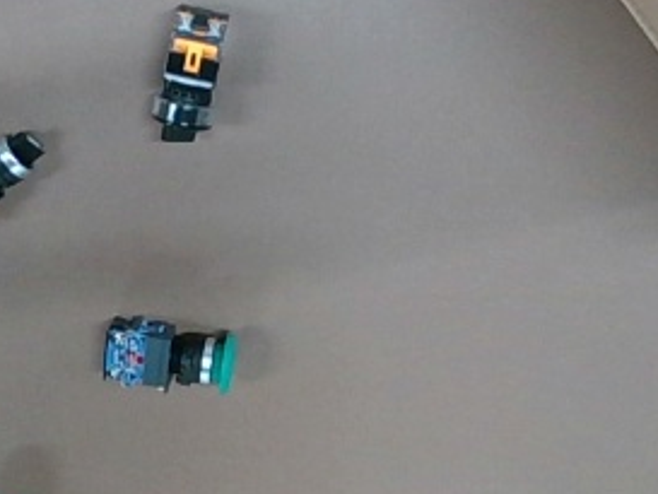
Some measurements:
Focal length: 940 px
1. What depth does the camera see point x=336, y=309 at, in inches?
23.3 inches
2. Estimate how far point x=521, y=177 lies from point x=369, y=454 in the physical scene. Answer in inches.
8.1 inches
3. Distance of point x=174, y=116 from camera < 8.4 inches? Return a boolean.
False
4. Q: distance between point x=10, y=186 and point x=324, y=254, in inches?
7.6 inches
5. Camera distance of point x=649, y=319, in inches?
23.9 inches
